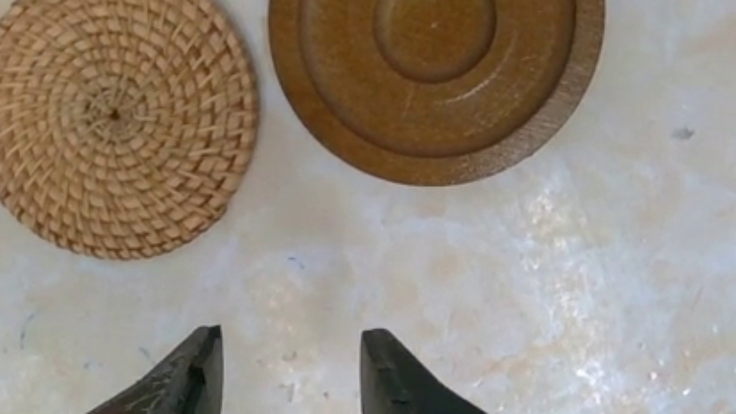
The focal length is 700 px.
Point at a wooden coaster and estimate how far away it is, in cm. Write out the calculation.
Location: (438, 6)
Edge pixels: (269, 15), (603, 15)
Apparent size = 603 - 269 = 334 px
Real size ~ 10.8 cm
Distance from the camera = focal length * real size / apparent size = 700 * 10.8 / 334 = 22.6 cm
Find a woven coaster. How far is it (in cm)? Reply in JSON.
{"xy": [118, 91], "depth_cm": 24.8}
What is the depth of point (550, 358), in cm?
24.4
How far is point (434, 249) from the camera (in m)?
0.245
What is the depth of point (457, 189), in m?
0.242
